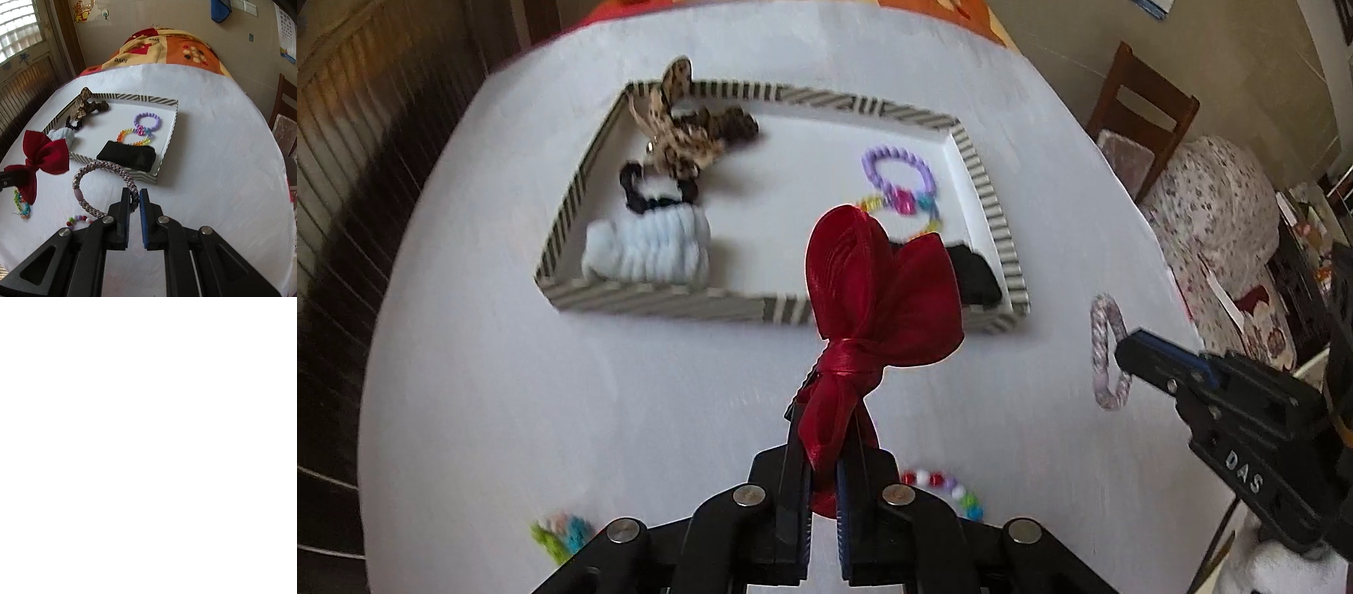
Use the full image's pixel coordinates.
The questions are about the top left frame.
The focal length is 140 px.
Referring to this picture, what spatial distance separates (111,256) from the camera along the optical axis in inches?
6.38

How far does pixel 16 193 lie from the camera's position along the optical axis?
211mm

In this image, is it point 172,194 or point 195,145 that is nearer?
point 172,194

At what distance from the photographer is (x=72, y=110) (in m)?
0.400

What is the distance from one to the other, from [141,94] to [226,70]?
41.7 centimetres

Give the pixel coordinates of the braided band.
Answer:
(102, 168)

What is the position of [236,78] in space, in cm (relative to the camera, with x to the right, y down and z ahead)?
(54.5, -42.6, 64.2)

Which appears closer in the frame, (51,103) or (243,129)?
(243,129)

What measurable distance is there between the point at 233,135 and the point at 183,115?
0.478 feet

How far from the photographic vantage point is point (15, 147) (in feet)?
1.057

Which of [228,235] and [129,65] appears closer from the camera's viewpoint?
[228,235]

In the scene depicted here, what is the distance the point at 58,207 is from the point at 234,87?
2.074 feet

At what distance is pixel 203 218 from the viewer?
7.88 inches

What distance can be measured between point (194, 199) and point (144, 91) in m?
0.344

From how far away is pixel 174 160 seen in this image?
10.82 inches

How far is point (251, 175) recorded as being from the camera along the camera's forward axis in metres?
0.245

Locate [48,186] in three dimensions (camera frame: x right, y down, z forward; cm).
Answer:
(-21.4, 8.0, 23.8)

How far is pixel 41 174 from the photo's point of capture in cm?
25.7
